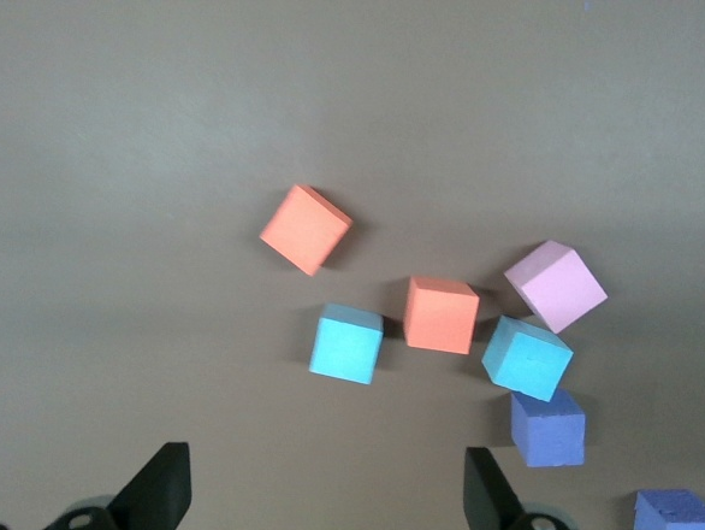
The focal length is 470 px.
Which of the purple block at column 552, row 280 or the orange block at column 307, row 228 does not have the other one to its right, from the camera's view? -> the purple block
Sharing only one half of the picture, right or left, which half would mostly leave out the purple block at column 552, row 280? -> left
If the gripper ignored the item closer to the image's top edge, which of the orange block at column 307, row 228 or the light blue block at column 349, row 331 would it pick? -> the light blue block
